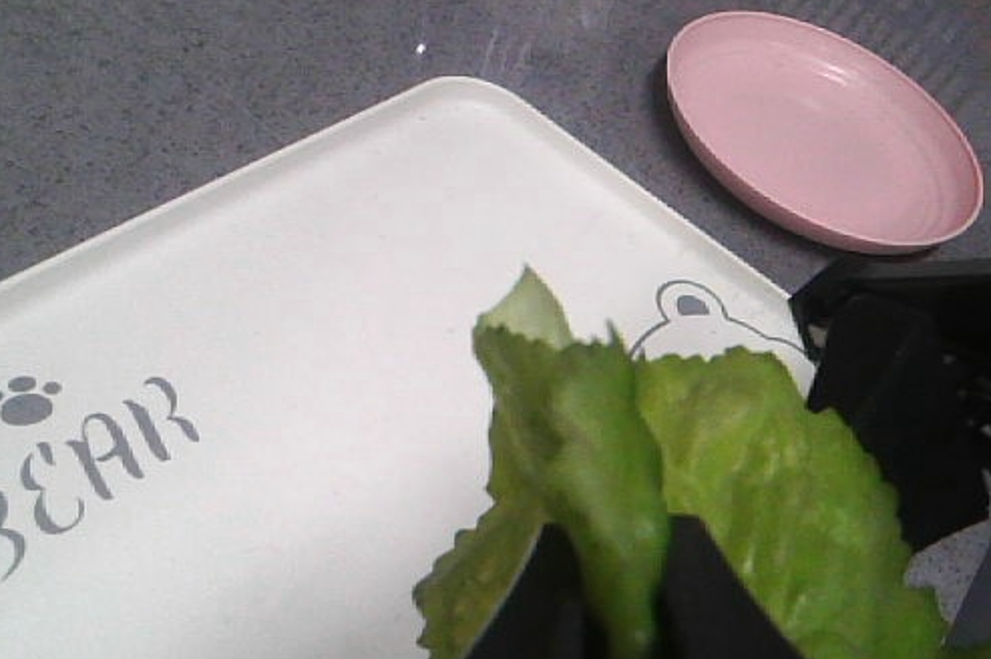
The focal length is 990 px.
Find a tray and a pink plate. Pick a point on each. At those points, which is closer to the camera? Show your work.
Tray: pixel (240, 394), depth ≈ 35.7 cm
Pink plate: pixel (803, 119), depth ≈ 59.5 cm
Depths: 35.7 < 59.5
Answer: tray
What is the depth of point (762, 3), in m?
0.689
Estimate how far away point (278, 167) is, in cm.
42.7
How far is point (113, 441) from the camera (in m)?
0.331
